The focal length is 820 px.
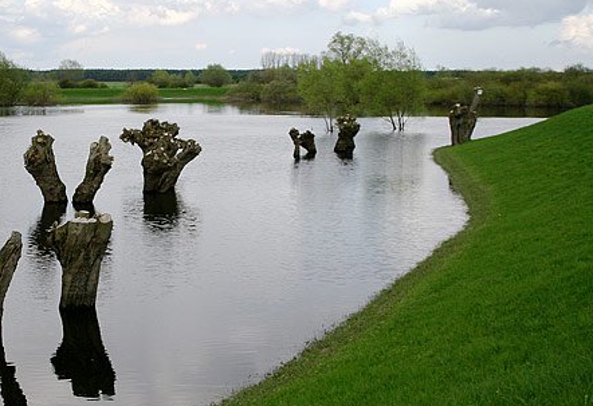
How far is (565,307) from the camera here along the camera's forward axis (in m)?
11.7

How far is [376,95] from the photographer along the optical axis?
7334 centimetres

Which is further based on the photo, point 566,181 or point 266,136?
point 266,136

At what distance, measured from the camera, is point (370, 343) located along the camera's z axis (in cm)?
1290

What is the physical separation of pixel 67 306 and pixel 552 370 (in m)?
9.99

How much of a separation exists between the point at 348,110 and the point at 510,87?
1415 cm

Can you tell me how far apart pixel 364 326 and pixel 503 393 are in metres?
6.03

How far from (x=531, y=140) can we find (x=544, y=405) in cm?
3637

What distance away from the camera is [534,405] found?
8.08 metres

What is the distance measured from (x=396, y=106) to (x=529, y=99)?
35.7ft

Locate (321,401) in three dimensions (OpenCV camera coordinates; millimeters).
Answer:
(289, 2439, 10232)

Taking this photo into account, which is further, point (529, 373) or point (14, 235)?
point (14, 235)

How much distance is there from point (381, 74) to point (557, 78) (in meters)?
38.6

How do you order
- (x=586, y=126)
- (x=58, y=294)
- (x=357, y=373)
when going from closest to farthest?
(x=357, y=373)
(x=58, y=294)
(x=586, y=126)

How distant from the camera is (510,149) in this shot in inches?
1668

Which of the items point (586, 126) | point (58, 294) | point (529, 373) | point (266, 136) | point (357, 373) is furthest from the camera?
point (266, 136)

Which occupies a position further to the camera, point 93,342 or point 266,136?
point 266,136

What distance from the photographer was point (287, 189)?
34811mm

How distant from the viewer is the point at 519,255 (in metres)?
16.9

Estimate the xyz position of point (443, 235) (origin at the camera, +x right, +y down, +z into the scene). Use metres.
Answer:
(4.17, 0.93, 24.58)

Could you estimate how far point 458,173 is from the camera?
1565 inches

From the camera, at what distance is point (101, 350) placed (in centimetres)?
1409

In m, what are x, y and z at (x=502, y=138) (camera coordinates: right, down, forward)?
(11.39, -3.62, 48.33)
